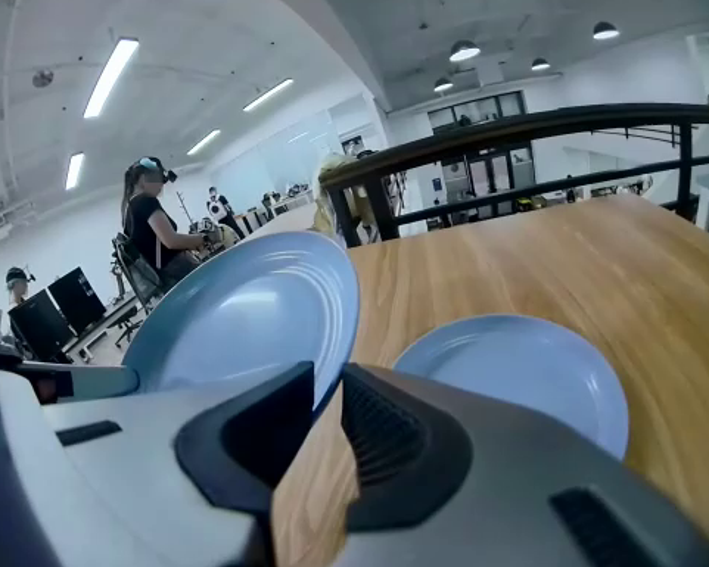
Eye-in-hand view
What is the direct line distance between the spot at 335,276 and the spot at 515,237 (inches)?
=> My estimate is 19.9 in.
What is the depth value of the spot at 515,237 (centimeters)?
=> Its depth is about 46.2 cm.
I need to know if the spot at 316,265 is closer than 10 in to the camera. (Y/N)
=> Y
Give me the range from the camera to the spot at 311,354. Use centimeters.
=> The depth is 14.4 cm.
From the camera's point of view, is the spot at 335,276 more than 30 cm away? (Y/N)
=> N
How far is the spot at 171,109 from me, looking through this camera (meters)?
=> About 2.733 m from the camera.
